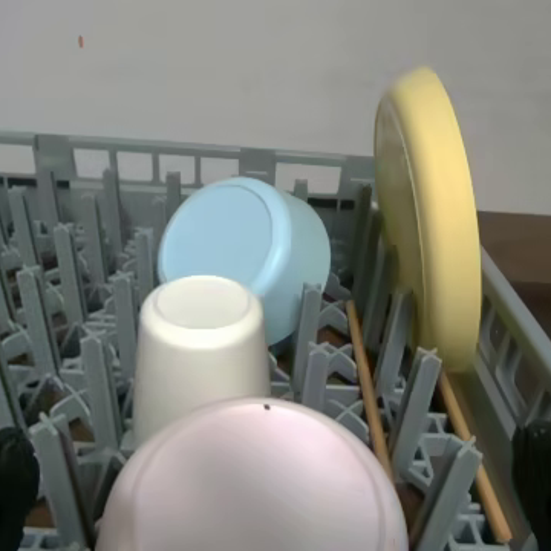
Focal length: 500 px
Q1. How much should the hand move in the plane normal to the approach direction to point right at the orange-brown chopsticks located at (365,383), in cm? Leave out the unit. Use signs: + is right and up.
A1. (+6.5, -13.7)

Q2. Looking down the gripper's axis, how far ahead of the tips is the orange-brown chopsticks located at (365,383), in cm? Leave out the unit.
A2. 19.5

